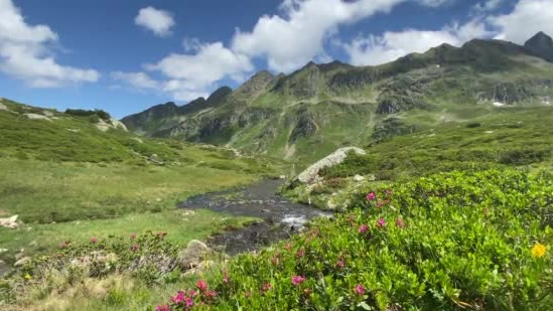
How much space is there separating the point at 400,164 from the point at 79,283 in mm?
50098

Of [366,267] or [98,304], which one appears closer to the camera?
[366,267]

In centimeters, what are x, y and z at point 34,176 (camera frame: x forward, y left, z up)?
(4478, 3241, -286)

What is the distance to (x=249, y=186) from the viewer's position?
2752 inches

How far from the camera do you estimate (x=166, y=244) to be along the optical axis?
45.8 ft

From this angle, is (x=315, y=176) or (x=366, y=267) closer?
(x=366, y=267)

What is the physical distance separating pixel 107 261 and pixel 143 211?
28.7m

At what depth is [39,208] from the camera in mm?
33695

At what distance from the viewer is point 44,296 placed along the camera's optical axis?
9098mm

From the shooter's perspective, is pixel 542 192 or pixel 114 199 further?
pixel 114 199

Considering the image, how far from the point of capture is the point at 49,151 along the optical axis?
64640mm

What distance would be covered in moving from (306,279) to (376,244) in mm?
1329

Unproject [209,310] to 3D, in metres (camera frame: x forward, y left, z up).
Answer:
(4.46, 0.91, -2.10)

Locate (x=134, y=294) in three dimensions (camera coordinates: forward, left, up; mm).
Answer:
(8487, 3627, -3560)

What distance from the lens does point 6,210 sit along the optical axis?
32.7m

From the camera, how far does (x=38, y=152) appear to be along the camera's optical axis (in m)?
62.2

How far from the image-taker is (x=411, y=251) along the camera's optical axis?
4.83m

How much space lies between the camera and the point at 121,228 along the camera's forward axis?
27.1m

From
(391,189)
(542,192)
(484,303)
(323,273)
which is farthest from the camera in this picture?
(391,189)

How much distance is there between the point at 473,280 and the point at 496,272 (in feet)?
0.82

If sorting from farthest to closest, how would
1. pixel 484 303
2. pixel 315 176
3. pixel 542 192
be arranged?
pixel 315 176 > pixel 542 192 > pixel 484 303

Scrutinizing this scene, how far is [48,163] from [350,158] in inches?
2017

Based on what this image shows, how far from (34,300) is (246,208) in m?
32.8
